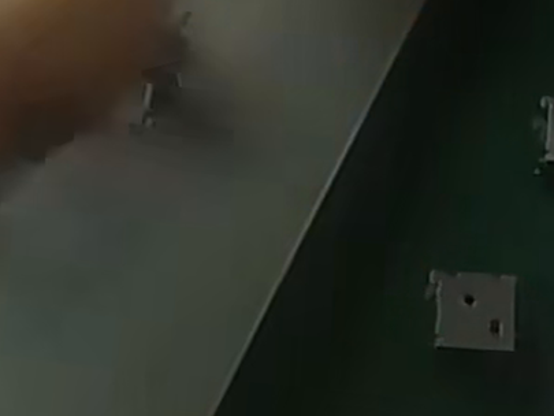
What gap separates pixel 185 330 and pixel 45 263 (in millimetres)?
60

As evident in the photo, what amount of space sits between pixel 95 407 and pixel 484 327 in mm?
152

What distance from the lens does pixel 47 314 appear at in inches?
15.31

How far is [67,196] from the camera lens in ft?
1.287

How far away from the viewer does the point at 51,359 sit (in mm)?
387

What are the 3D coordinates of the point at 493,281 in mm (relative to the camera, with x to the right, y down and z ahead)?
(82, 28, 368)

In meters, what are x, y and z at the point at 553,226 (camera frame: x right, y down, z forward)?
(0.131, 0.009, 0.456)

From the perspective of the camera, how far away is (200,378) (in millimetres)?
391

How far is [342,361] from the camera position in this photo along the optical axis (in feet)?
1.512

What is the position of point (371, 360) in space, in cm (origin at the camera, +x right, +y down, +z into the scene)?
(4.5, 7.2, 46.1)

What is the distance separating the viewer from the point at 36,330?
387 mm

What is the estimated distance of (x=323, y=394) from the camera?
456 millimetres

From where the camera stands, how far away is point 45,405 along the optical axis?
1.254 feet

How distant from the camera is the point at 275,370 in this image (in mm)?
458

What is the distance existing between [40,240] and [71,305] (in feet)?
0.093
